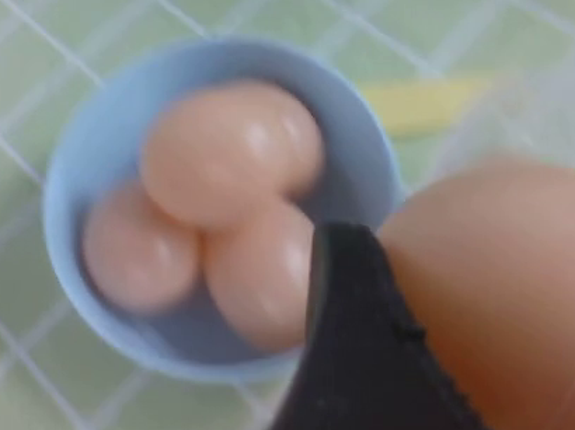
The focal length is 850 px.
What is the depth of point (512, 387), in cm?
10.0
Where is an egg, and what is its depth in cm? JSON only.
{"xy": [142, 255], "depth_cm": 26.7}
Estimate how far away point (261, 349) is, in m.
0.270
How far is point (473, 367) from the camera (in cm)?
10.2
